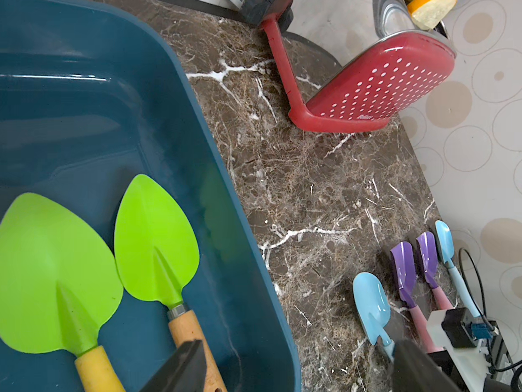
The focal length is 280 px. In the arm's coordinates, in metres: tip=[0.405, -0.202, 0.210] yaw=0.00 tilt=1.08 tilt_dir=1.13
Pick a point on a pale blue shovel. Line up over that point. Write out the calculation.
Pale blue shovel: at (374, 310)
Spot straight below the gripper: (153, 346)
Offset right in the picture ≈ 0.297 m
Offset up in the picture ≈ 0.041 m
Picture right, in the arm's axes = (cos(yaw), sin(yaw)) = (cos(0.00), sin(0.00)) = (1.000, 0.000)
Picture up, in the arm's axes = (-sin(yaw), cos(yaw)) = (0.000, 1.000)
Move = offset right · picture right + offset up · picture up = 0.297 · (1.000, 0.000) + 0.041 · (0.000, 1.000) = (0.297, 0.041) m
Goal = tip + move = (0.405, -0.202) + (0.297, 0.041) = (0.702, -0.161) m
Distance to move = √(0.297² + 0.041²) = 0.300 m
Lined up before moving (within 0.02 m)? 0.300 ≥ 0.02, so no
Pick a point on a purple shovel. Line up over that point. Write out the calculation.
Purple shovel: at (402, 251)
Spot straight below the gripper: (153, 346)
Offset right in the picture ≈ 0.375 m
Offset up in the picture ≈ 0.135 m
Picture right, in the arm's axes = (cos(yaw), sin(yaw)) = (cos(0.00), sin(0.00)) = (1.000, 0.000)
Picture up, in the arm's axes = (-sin(yaw), cos(yaw)) = (0.000, 1.000)
Move = offset right · picture right + offset up · picture up = 0.375 · (1.000, 0.000) + 0.135 · (0.000, 1.000) = (0.375, 0.135) m
Goal = tip + move = (0.405, -0.202) + (0.375, 0.135) = (0.780, -0.067) m
Distance to move = √(0.375² + 0.135²) = 0.399 m
Lined up before moving (within 0.02 m)? 0.399 ≥ 0.02, so no
